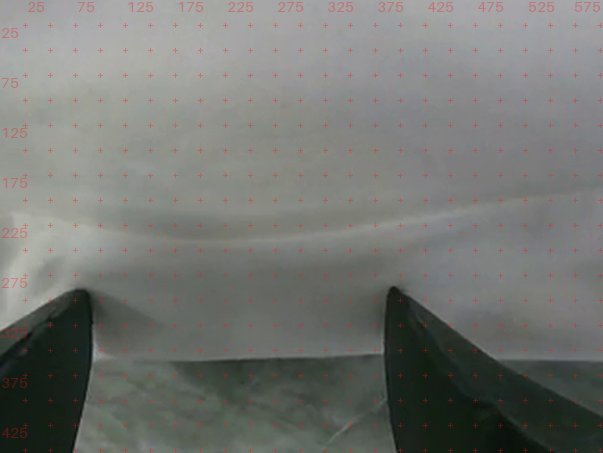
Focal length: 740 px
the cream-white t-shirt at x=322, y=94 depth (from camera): 12 cm.
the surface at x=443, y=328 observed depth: 12 cm.
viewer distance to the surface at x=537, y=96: 12 cm.
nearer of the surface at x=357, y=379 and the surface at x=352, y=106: The surface at x=352, y=106.
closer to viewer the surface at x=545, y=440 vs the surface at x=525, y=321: The surface at x=545, y=440.
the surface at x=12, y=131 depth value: 14 cm.
